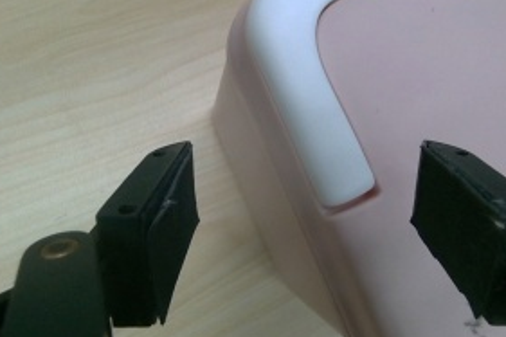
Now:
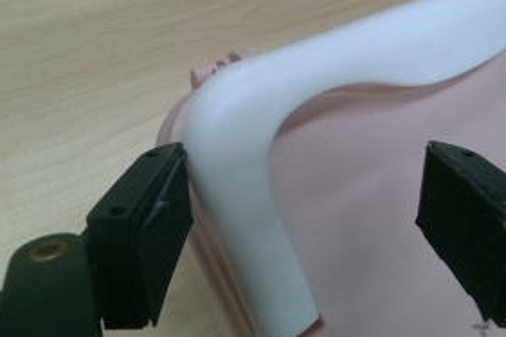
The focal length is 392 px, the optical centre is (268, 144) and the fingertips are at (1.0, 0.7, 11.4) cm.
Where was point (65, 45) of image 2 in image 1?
out of view
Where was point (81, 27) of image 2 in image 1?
out of view
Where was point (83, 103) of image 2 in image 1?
[143, 38]
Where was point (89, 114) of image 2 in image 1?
[148, 49]
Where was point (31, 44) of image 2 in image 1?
out of view
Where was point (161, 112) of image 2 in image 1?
[215, 48]
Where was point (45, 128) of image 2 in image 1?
[110, 62]
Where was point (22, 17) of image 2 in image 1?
out of view
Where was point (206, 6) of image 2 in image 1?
out of view
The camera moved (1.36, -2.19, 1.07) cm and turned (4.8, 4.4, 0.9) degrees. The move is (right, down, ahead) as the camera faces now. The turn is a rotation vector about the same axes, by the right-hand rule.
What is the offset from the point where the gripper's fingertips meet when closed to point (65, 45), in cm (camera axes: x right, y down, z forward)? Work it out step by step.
Match in image 1: out of view, so can't triangulate
Depth by eye ≈ 26.0 cm
Right of the camera = (x − centre x) × depth / focal length = (65 − 268) × 26.0 / 392 = -13.5 cm
Down from the camera = (y − centre y) × depth / focal length = (45 − 144) × 26.0 / 392 = -6.6 cm
From the fingertips = (right, down, depth) − fingertips = (-13.5, -6.6, 26.0) − (1.0, 0.7, 11.4) = (-14.5, -7.3, 14.6) cm
Between the fingers? no
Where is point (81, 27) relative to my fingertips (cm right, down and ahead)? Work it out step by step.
Match in image 1: out of view, so can't triangulate
Depth by eye ≈ 26.6 cm
Right of the camera = (x − centre x) × depth / focal length = (81 − 268) × 26.6 / 392 = -12.7 cm
Down from the camera = (y − centre y) × depth / focal length = (27 − 144) × 26.6 / 392 = -7.9 cm
From the fingertips = (right, down, depth) − fingertips = (-12.7, -7.9, 26.6) − (1.0, 0.7, 11.4) = (-13.7, -8.6, 15.2) cm
Between the fingers? no
